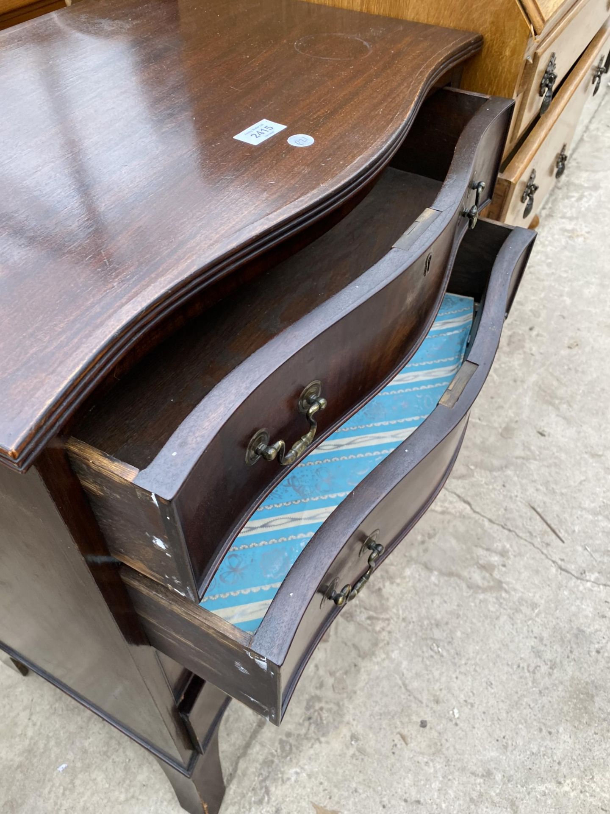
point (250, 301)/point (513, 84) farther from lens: Point (513, 84).
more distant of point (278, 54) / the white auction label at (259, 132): Point (278, 54).
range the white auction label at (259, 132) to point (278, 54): 8.4 in.
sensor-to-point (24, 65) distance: 41.1 in.
